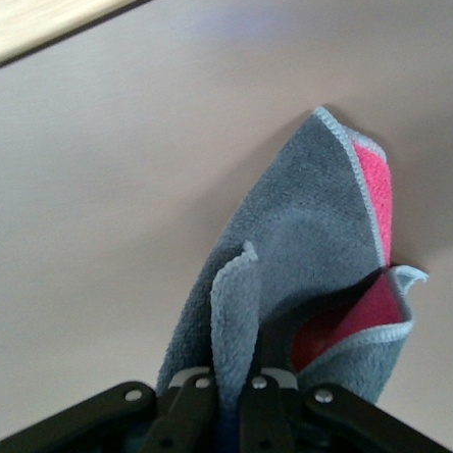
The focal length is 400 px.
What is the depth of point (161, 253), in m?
0.228
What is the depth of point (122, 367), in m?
0.272
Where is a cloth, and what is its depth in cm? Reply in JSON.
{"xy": [297, 271], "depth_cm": 18.7}
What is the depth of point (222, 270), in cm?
12.8
